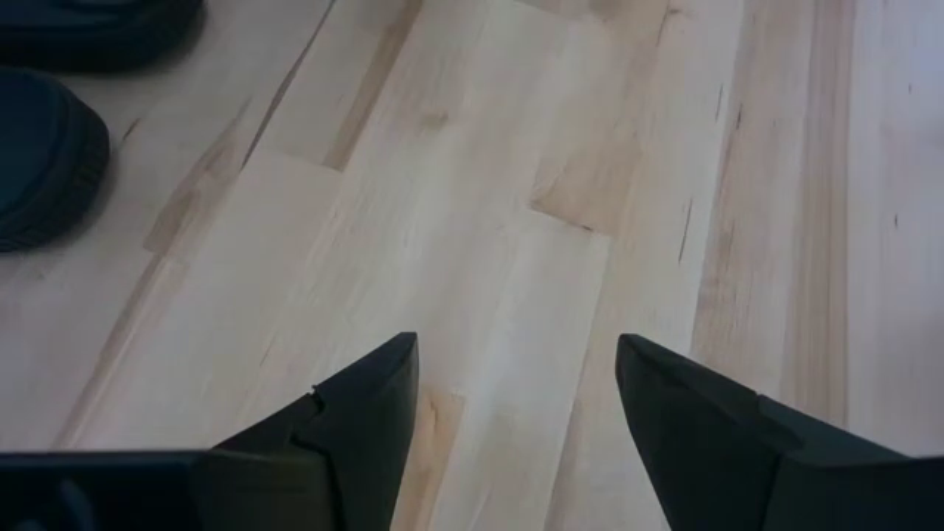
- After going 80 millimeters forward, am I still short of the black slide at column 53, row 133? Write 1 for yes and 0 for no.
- 1
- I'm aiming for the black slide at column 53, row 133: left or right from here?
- Confirmed: left.
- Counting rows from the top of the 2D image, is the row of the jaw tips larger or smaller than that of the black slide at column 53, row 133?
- The row number is larger for the jaw tips.
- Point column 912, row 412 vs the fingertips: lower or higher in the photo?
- In the photo, point column 912, row 412 appears lower than the fingertips.
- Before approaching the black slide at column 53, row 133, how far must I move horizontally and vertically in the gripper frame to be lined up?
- Shift 182 millimeters to the left and 42 millimeters up.
